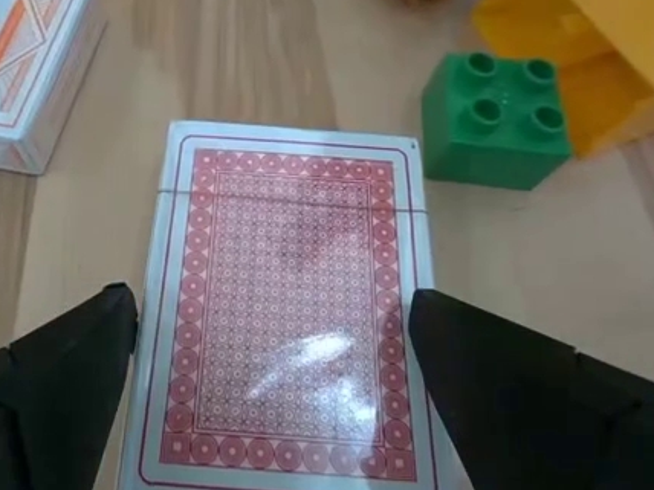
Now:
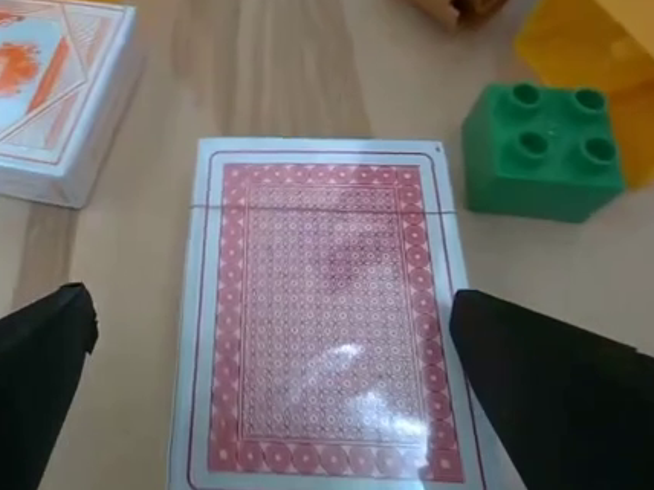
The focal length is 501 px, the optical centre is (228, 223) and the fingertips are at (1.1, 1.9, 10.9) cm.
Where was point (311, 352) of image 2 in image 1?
[273, 347]
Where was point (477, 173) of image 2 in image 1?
[433, 139]
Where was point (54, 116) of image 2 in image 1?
[10, 78]
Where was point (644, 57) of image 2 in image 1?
[592, 31]
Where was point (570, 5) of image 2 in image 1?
out of view
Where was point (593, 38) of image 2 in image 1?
[546, 11]
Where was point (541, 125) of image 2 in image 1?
[495, 94]
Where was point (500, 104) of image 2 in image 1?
[457, 73]
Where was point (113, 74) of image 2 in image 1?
[73, 36]
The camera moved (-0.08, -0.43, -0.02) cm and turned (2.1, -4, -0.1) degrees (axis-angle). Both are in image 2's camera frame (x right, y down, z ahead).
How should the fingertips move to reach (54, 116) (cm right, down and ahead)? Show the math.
In image 1: (10, 78)
Lens distortion: small
With the camera's turn undone = (10, 78) rotated by (-2.1, 4, 0.1) degrees = (53, 101)
Disparity in y = 101 − 116 = -15 px
Pixels from centre = 101 − 223 = -122 px
Depth = (focal length × move down − pixels from centre × move ahead) / disparity = (501 × (-0.43) − (-122) × (-0.02)) / (-15) = (-215.43 − 2.44) / (-15) = -217.87 / (-15) = 14.5 cm
Right of the camera = (x − centre x) × depth / focal length = (54 − 228) × 14.5 / 501 = -5.0 cm
Down from the camera = (y − centre y) × depth / focal length = (116 − 223) × 14.5 / 501 = -3.1 cm
Offset = (right, down, depth) − fingertips = (-5.0, -3.1, 14.5) − (1.1, 1.9, 10.9) = (-6.1, -5.0, 3.6) cm
Would closing now pinch that exact spot? no
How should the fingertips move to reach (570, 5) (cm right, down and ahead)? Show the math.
In image 1: out of view, so can't triangulate
Estimated depth ≈ 14.5 cm
Right of the camera ≈ 10.1 cm
Down from the camera ≈ -6.4 cm
Offset = (right, down, depth) − fingertips = (10.1, -6.4, 14.5) − (1.1, 1.9, 10.9) = (9.0, -8.3, 3.6) cm
Would closing now pinch that exact spot? no
